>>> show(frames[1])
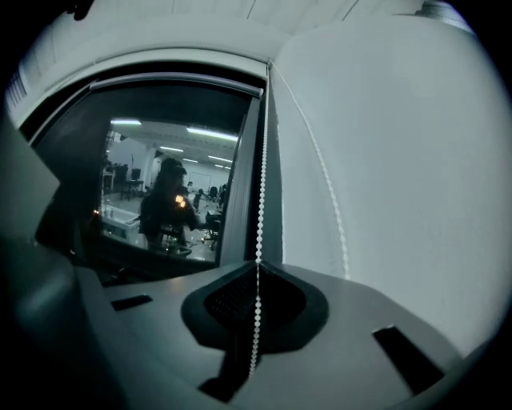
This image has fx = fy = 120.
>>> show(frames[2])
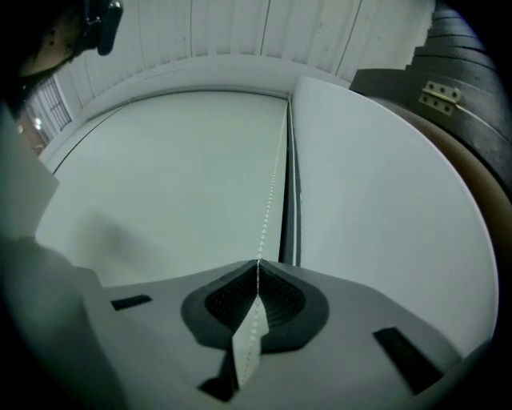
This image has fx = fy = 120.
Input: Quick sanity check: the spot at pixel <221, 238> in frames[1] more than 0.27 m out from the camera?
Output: no
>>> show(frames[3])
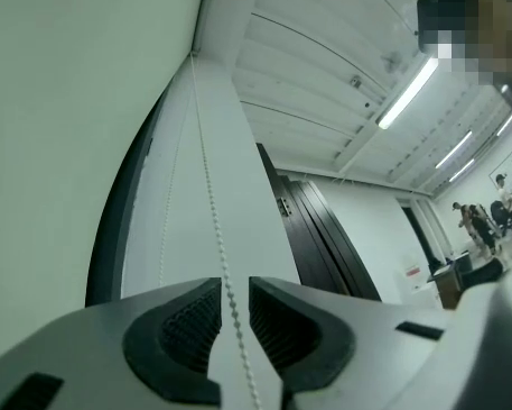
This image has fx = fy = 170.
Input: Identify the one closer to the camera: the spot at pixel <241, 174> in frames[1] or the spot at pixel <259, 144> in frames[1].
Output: the spot at pixel <241, 174> in frames[1]
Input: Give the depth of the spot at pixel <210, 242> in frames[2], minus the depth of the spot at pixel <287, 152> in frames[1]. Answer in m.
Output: 0.049 m
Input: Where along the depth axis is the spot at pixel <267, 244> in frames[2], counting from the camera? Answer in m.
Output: 0.255 m
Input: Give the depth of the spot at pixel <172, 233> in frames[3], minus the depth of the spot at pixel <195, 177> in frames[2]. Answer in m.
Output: -0.087 m
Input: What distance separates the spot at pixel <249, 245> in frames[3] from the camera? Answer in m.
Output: 0.257 m
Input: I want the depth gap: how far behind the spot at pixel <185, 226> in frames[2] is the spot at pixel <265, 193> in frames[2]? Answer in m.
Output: 0.075 m
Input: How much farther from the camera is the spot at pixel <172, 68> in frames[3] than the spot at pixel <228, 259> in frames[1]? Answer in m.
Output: 0.269 m
